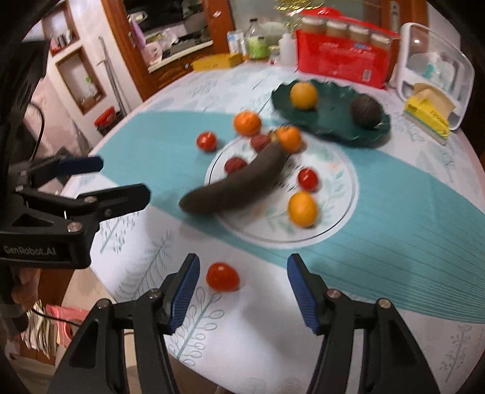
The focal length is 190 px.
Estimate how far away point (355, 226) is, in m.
0.176
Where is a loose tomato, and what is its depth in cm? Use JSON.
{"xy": [222, 276], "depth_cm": 15.2}
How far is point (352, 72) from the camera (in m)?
0.355
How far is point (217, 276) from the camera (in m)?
0.152
